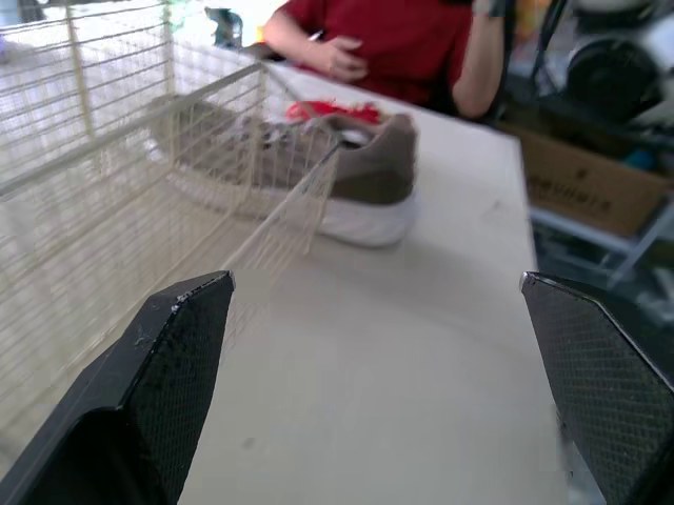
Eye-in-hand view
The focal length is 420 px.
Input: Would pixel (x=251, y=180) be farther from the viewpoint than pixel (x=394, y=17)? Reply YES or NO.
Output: NO
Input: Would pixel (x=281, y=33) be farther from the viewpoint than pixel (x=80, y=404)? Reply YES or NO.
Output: YES
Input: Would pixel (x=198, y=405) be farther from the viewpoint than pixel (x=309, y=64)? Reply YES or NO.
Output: NO
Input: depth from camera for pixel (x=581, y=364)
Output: approximately 3.0 inches
